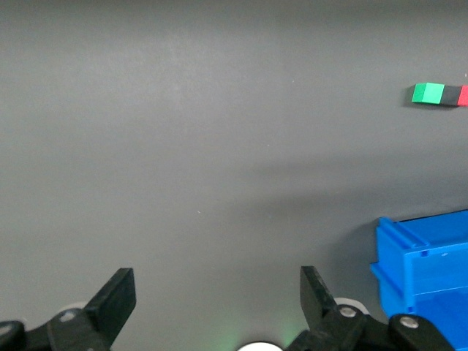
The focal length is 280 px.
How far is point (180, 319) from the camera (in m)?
0.711
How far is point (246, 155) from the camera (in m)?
0.602
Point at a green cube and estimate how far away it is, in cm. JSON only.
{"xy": [428, 93], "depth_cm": 53.8}
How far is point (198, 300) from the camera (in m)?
0.696
